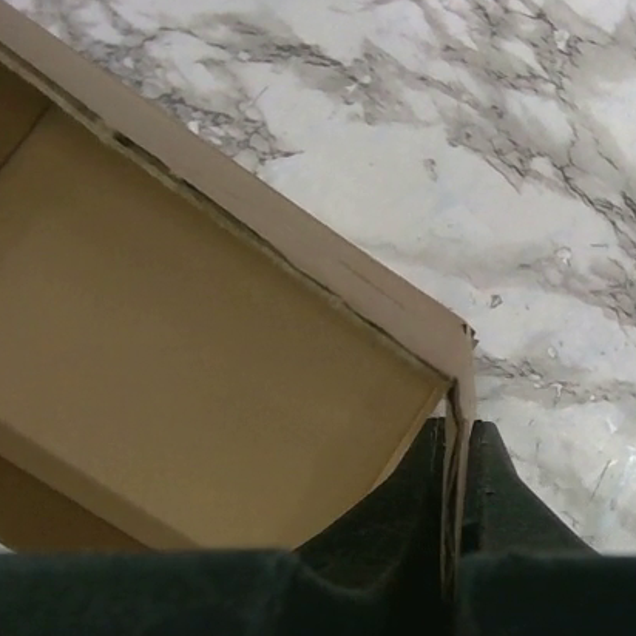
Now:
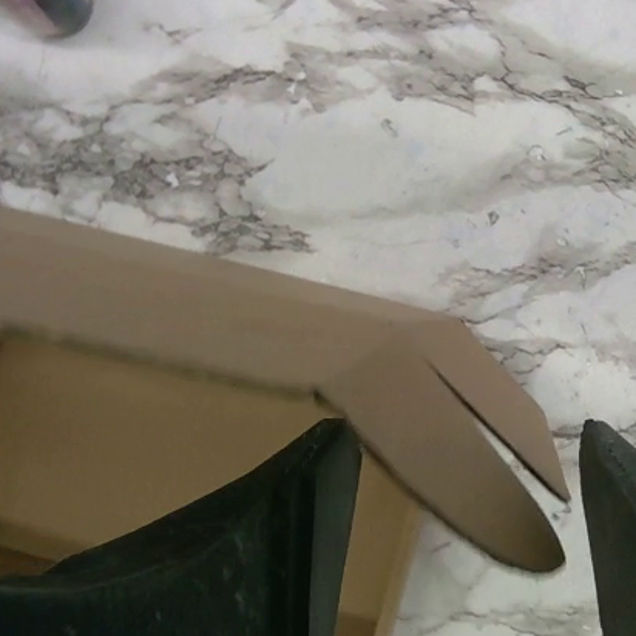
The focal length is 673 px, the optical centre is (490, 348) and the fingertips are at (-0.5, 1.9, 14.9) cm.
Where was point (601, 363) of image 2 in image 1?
[540, 486]
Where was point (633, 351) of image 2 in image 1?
[576, 486]
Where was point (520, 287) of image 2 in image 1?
[493, 381]
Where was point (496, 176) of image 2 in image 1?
[515, 262]
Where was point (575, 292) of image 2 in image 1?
[543, 407]
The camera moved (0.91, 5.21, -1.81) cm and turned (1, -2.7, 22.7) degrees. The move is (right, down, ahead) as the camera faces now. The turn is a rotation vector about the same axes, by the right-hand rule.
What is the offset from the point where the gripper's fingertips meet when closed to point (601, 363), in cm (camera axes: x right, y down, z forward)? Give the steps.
In image 1: (540, 486)
Lens distortion: small
Corrected for the turn = (540, 486) rotated by (-1, 2.7, -22.7) degrees = (624, 462)
Disparity in y = 462 - 363 = 99 px
Pixels from centre = 462 - 348 = 114 px
Depth = (focal length * move down - pixels from centre * move ahead) / disparity = (673 * 5.21 - 114 * (-1.81)) / 99 = (3506.33 - (-206.34)) / 99 = 3712.67 / 99 = 37.5 cm
Right of the camera = (x - centre x) * depth / focal length = (601 - 490) * 37.5 / 673 = 6.2 cm
Down from the camera = (y - centre y) * depth / focal length = (363 - 348) * 37.5 / 673 = 0.8 cm
Offset = (right, down, depth) - fingertips = (6.2, 0.8, 37.5) - (-0.5, 1.9, 14.9) = (6.7, -1.1, 22.6) cm
Between the fingers? no
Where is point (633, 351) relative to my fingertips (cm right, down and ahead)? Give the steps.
In image 1: (576, 486)
Lens distortion: small
Corrected for the turn = (576, 486) rotated by (-1, 2.7, -22.7) degrees = (658, 449)
Disparity in y = 449 - 351 = 98 px
Pixels from centre = 449 - 348 = 101 px
Depth = (focal length * move down - pixels from centre * move ahead) / disparity = (673 * 5.21 - 101 * (-1.81)) / 98 = (3506.33 - (-182.81)) / 98 = 3689.14 / 98 = 37.6 cm
Right of the camera = (x - centre x) * depth / focal length = (633 - 490) * 37.6 / 673 = 8.0 cm
Down from the camera = (y - centre y) * depth / focal length = (351 - 348) * 37.6 / 673 = 0.2 cm
Offset = (right, down, depth) - fingertips = (8.0, 0.2, 37.6) - (-0.5, 1.9, 14.9) = (8.5, -1.7, 22.7) cm
Between the fingers? no
